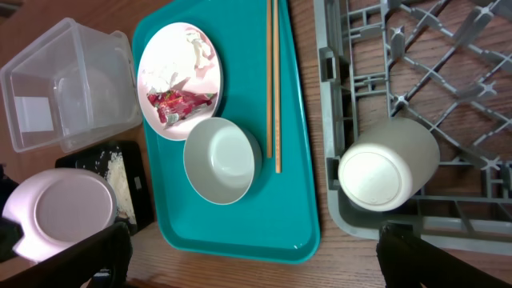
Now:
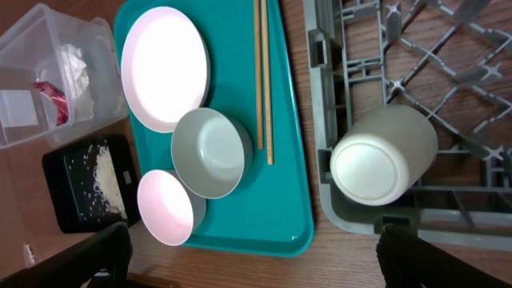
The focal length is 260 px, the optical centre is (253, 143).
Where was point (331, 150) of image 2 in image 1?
[339, 158]
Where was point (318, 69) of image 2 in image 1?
[327, 83]
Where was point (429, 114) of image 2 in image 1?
[431, 127]
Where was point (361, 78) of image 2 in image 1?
[367, 92]
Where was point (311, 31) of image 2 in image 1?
[322, 49]
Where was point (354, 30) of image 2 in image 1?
[360, 48]
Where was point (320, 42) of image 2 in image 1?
[330, 58]
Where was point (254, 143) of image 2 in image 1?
[263, 152]
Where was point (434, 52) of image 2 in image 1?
[436, 70]
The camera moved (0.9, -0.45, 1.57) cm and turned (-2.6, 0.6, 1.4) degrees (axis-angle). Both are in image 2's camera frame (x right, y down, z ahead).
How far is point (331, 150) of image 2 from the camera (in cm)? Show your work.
Same point in image 1: (339, 158)
Lens distortion: small
Corrected for the turn = (339, 158) rotated by (2.6, -0.6, -1.4) degrees = (336, 144)
Disparity in y = 144 − 150 = -6 px, too small to triangulate
Estimated depth ≈ 21.4 cm
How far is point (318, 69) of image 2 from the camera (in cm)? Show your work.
Same point in image 1: (327, 83)
Lens distortion: small
Corrected for the turn = (327, 83) rotated by (2.6, -0.6, -1.4) degrees = (323, 69)
Disparity in x = 323 − 318 = 5 px, too small to triangulate
Estimated depth ≈ 20.3 cm
